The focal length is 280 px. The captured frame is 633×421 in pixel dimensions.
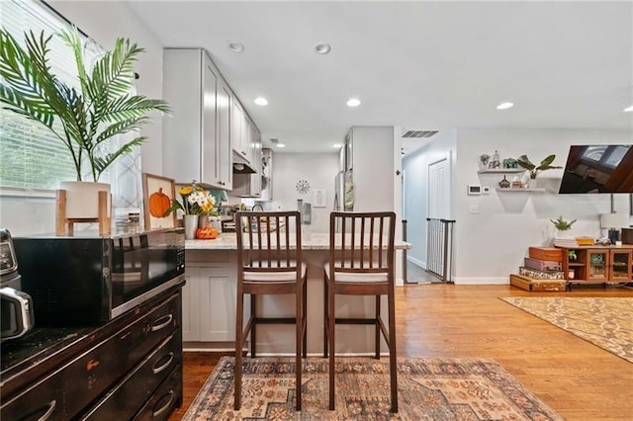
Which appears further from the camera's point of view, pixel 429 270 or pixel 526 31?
pixel 429 270

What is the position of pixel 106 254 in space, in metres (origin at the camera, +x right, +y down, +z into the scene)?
(-0.76, 0.16, 1.01)

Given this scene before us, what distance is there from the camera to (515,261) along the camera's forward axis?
450cm

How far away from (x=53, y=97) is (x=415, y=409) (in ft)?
7.65

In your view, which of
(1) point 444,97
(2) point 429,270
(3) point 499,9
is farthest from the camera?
(2) point 429,270

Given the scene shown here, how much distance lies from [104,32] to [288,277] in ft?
6.20

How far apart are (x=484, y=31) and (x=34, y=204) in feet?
9.65

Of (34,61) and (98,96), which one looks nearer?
(34,61)

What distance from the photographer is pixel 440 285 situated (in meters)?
4.42

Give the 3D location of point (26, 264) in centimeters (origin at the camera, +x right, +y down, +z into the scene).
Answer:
(-101, 19, 97)

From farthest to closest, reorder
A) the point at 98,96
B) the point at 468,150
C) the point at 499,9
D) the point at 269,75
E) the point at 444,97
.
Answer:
1. the point at 468,150
2. the point at 444,97
3. the point at 269,75
4. the point at 499,9
5. the point at 98,96

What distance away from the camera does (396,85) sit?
118 inches

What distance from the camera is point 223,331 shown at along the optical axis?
2.27 metres

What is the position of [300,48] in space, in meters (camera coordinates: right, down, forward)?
(-0.14, -1.34, 2.32)

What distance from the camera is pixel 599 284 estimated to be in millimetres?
4367

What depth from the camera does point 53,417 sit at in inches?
31.8

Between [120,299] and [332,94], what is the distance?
2.89 meters

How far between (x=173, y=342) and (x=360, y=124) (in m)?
3.80

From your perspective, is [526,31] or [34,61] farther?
[526,31]

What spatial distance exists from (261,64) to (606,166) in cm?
511

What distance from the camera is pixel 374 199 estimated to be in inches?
177

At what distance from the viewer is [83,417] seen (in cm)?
91

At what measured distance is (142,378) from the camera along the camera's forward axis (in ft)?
4.07
